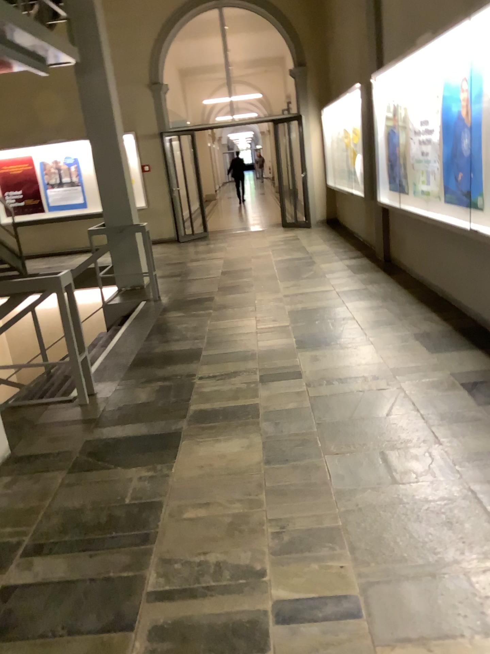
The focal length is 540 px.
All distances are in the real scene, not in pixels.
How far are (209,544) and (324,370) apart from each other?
180 cm

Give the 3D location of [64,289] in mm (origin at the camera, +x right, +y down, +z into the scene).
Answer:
(-1178, -235, 3498)

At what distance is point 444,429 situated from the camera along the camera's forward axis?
2797 mm

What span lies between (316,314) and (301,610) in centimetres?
338

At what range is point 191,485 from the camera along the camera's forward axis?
2596mm

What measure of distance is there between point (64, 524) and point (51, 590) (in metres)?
0.41

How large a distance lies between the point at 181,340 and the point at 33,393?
1.31 m

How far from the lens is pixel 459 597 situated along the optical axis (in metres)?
1.78

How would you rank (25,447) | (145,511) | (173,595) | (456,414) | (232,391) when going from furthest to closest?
(232,391) → (25,447) → (456,414) → (145,511) → (173,595)

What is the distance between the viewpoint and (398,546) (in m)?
2.04

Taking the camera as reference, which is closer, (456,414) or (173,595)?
(173,595)

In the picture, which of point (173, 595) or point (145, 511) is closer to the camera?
point (173, 595)

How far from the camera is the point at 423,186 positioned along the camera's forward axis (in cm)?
490

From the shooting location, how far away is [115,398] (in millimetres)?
3719

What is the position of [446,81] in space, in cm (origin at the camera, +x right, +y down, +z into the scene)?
(155, -188, 418)

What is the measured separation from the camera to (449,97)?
13.7 ft

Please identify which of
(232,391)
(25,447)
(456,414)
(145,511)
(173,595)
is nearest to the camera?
(173,595)

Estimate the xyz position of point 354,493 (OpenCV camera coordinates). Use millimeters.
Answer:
(479, 740, 2385)

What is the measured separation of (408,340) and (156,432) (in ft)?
6.83

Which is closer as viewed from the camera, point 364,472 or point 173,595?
point 173,595

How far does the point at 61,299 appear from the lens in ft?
11.4

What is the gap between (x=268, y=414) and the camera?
3.22 meters

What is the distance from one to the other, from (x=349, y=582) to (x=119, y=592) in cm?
83
